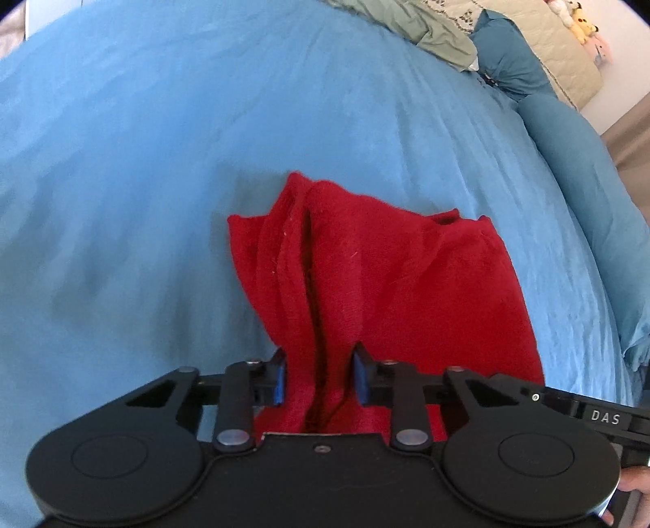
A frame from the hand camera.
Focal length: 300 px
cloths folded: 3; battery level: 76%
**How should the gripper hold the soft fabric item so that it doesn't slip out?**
pinch a thick fold firmly

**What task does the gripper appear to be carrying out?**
picking up or folding a cloth

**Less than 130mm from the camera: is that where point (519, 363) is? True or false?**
false

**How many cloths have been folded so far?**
3 cloths

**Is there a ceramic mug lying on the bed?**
no

